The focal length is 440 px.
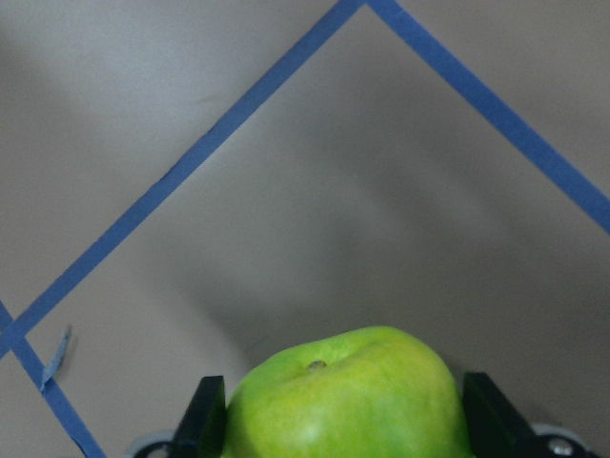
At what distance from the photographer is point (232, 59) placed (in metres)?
0.21

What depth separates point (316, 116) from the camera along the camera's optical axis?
0.648 ft

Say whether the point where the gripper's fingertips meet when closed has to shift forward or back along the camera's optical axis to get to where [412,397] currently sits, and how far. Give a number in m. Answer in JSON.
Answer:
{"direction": "back", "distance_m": 0.027}

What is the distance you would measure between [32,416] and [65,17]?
0.20 metres

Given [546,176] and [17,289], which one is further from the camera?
[17,289]

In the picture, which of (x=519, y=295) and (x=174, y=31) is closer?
(x=519, y=295)

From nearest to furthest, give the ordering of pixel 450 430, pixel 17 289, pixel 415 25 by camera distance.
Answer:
pixel 450 430 → pixel 415 25 → pixel 17 289

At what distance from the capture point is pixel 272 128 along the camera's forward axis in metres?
0.20

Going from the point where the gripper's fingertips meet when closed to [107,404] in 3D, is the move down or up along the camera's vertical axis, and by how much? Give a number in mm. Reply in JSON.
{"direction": "down", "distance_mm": 23}

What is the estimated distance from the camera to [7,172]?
0.22 meters

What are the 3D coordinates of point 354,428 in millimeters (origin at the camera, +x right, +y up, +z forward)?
(13, -56, 125)

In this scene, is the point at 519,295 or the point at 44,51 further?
the point at 44,51

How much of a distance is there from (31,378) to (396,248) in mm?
182

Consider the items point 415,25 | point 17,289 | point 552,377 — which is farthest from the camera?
point 17,289

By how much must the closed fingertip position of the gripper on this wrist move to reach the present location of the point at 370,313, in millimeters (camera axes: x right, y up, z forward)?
(14, 23, 27)

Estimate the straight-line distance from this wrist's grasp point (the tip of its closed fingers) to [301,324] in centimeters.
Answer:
3.8

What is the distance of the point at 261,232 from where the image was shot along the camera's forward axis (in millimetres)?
198

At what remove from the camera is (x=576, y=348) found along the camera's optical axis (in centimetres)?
17.2

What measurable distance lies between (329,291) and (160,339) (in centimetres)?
8.1

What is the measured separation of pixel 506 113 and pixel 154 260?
6.59 inches

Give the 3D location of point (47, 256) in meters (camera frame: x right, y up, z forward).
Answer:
(-0.127, -0.012, 0.215)

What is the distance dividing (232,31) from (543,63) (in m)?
0.14

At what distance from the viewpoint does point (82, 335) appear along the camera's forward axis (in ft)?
0.68

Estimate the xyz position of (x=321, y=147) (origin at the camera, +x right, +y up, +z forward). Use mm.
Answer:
(6, 37, 196)

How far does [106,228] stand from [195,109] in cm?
7.1

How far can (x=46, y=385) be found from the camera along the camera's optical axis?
0.687 feet

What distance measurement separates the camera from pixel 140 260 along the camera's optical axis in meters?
0.21
